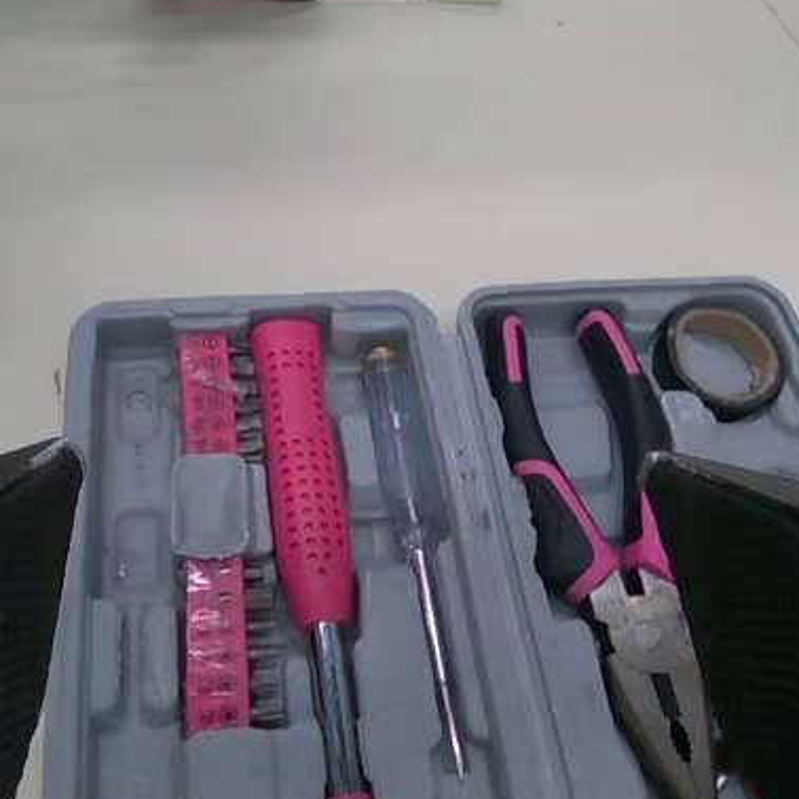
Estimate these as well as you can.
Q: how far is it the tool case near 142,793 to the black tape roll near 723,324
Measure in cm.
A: approximately 23.9 centimetres
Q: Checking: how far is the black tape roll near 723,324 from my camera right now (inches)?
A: approximately 11.3 inches
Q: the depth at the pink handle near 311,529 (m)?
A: approximately 0.234 metres
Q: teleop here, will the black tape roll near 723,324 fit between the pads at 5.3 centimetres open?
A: yep
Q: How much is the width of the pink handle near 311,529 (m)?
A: approximately 0.021 metres
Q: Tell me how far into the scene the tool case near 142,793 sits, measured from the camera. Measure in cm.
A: approximately 20.2 centimetres
